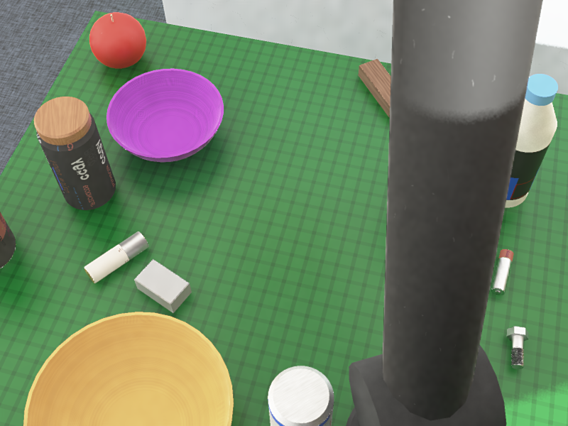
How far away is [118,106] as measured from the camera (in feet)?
2.998

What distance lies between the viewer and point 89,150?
79.4 centimetres

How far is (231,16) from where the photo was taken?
131.1cm

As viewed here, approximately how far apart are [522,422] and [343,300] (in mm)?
211

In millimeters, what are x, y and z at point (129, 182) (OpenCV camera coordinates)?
(-181, -36, 894)

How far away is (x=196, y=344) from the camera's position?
2.396 ft

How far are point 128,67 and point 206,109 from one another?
14.2 centimetres

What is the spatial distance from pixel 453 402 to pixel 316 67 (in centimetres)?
55.8

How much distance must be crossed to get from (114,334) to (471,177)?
460 mm

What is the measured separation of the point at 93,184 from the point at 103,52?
0.206m

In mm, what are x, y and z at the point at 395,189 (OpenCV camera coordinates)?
(61, -13, 420)

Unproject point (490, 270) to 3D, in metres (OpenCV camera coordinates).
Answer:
(0.125, 0.034, 0.461)

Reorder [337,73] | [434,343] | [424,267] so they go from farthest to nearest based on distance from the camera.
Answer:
1. [337,73]
2. [434,343]
3. [424,267]

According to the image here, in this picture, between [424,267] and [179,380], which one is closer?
[424,267]

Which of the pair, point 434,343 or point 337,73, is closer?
point 434,343

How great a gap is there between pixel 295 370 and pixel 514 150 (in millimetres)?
296

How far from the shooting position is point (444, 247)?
42.2 cm

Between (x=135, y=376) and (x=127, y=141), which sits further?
(x=127, y=141)

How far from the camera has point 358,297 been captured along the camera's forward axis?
2.647ft

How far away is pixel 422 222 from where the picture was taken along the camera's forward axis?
41.5cm

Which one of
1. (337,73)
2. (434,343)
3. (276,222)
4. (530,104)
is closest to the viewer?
(434,343)

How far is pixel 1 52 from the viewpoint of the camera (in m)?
2.097

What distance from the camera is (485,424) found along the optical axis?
22.19 inches
